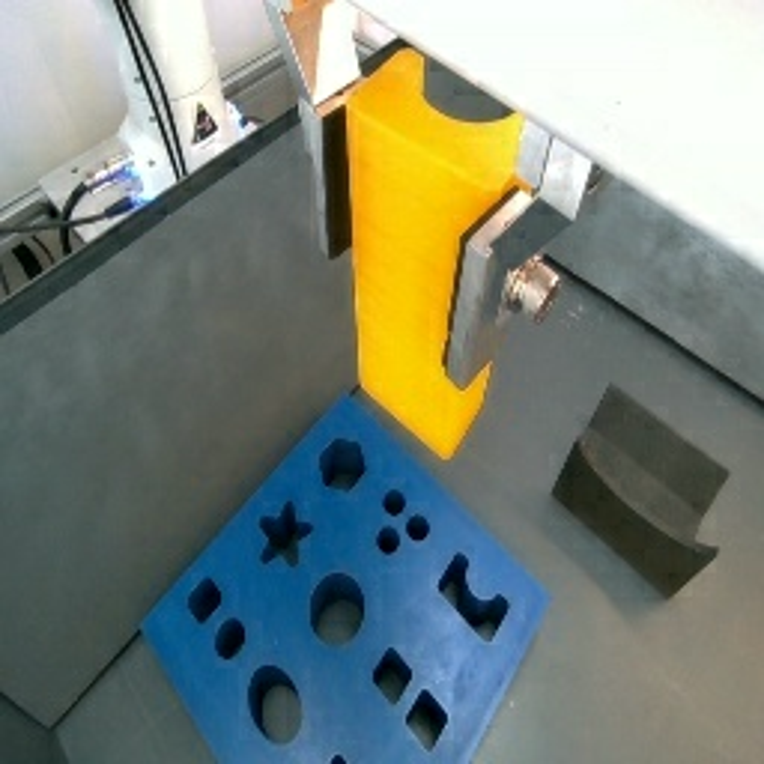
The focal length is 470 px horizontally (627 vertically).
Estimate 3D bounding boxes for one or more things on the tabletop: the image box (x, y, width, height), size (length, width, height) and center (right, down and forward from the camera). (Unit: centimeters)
black curved block: [552, 388, 176, 209], [11.8, 11.1, 6.5], [24.5, 6.8, 43.9] cm

